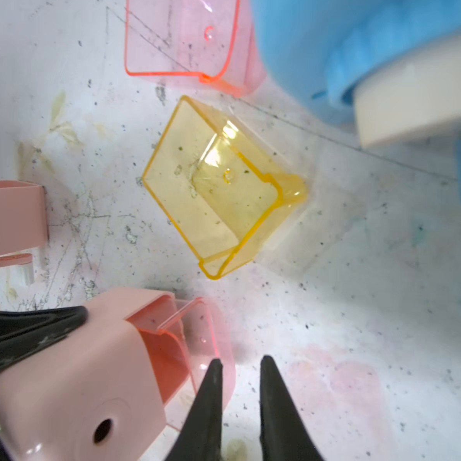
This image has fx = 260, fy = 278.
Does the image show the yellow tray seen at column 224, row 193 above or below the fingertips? In the image, the yellow tray seen at column 224, row 193 is above the fingertips.
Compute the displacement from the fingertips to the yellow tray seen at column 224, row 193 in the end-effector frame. Move 8 mm left, 40 mm up and 67 mm forward.
